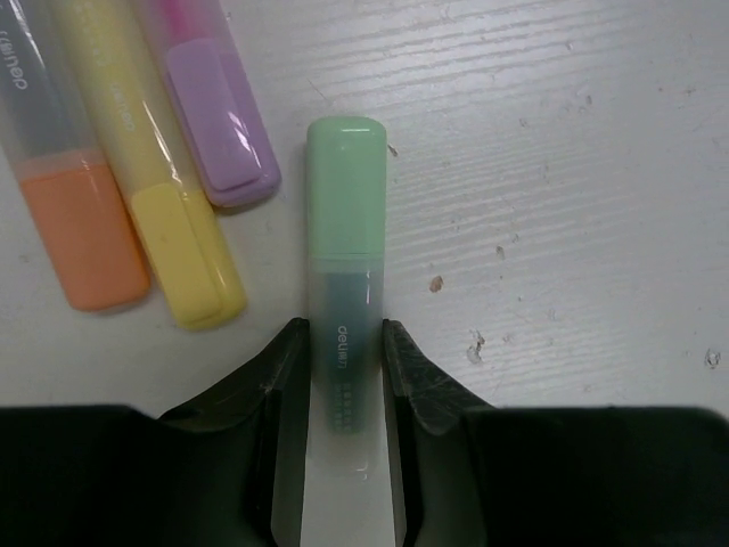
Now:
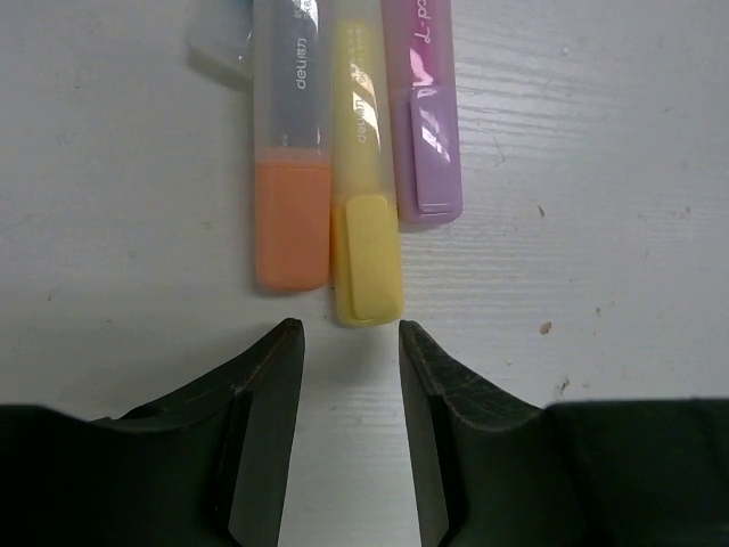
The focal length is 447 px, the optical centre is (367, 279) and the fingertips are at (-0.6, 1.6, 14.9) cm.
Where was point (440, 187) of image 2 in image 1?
[230, 159]
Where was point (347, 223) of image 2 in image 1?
[139, 223]
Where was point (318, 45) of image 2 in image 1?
[28, 33]
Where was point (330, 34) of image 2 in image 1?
[53, 17]
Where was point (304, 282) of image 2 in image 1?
[117, 296]
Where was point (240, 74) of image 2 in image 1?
out of view
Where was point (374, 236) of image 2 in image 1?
[166, 233]
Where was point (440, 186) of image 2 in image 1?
[230, 158]
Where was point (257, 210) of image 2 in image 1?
[42, 232]
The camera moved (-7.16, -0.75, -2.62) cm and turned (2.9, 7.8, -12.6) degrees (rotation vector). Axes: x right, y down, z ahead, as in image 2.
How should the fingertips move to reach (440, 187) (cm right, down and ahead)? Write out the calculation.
Same point in image 1: (230, 159)
Lens distortion: small
Without the rotation = (230, 159) rotated by (-2.9, -7.8, 12.6) degrees = (192, 143)
Shift in x = 192 - 440 = -248 px
Pixels from centre = 192 - 367 = -175 px
Depth = (focal length * move right - pixels from centre * move ahead) / shift = (447 * (-7.16) - (-175) * (-2.62)) / (-248) = (-3200.52 - 458.5) / (-248) = -3659.02 / (-248) = 14.8 cm
Right of the camera = (x - centre x) * depth / focal length = (440 - 367) * 14.8 / 447 = 2.4 cm
Down from the camera = (y - centre y) * depth / focal length = (187 - 279) * 14.8 / 447 = -3.0 cm
Offset = (right, down, depth) - fingertips = (2.4, -3.0, 14.8) - (-0.6, 1.6, 14.9) = (3.0, -4.6, -0.1) cm
Between the fingers? no
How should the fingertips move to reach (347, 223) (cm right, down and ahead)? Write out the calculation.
Same point in image 1: (139, 223)
Lens distortion: small
Without the rotation = (139, 223) rotated by (-2.9, -7.8, 12.6) degrees = (76, 183)
Shift in x = 76 - 347 = -271 px
Pixels from centre = 76 - 367 = -291 px
Depth = (focal length * move right - pixels from centre * move ahead) / shift = (447 * (-7.16) - (-291) * (-2.62)) / (-271) = (-3200.52 - 762.42) / (-271) = -3962.94 / (-271) = 14.6 cm
Right of the camera = (x - centre x) * depth / focal length = (347 - 367) * 14.6 / 447 = -0.7 cm
Down from the camera = (y - centre y) * depth / focal length = (223 - 279) * 14.6 / 447 = -1.8 cm
Offset = (right, down, depth) - fingertips = (-0.7, -1.8, 14.6) - (-0.6, 1.6, 14.9) = (-0.1, -3.4, -0.3) cm
Between the fingers? no
